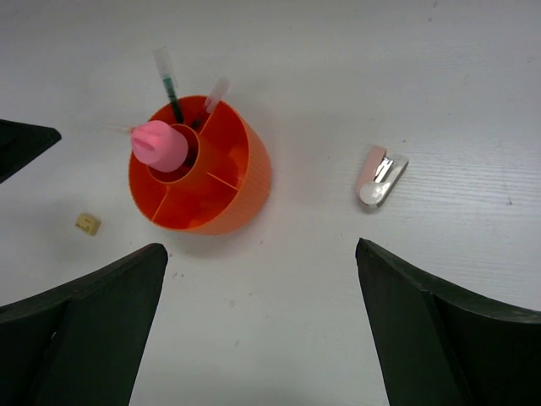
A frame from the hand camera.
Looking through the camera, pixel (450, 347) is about 7.2 cm away.
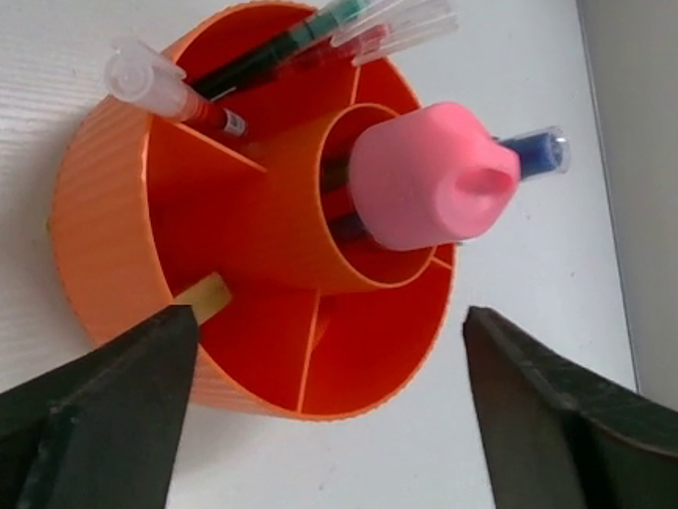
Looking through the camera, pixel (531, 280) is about 50.4 cm away.
